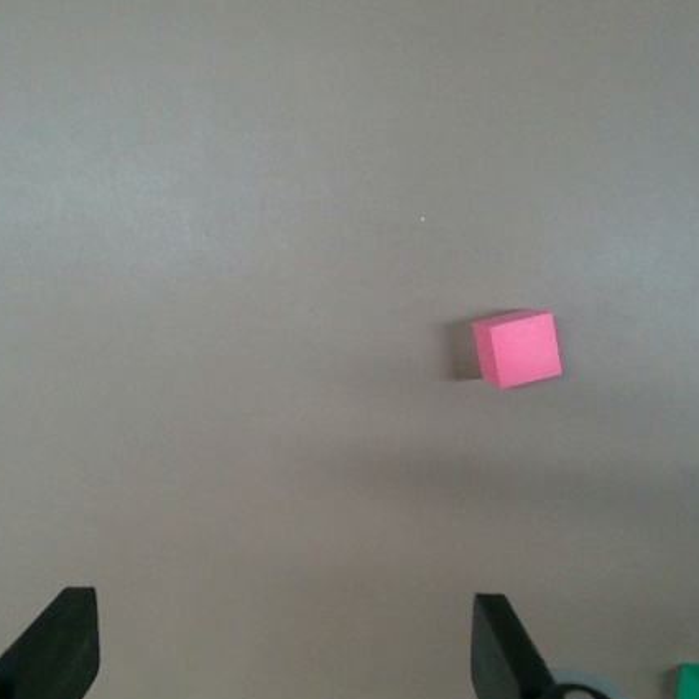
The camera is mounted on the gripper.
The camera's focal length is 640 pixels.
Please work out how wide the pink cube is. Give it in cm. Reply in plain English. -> Around 7.0 cm across.
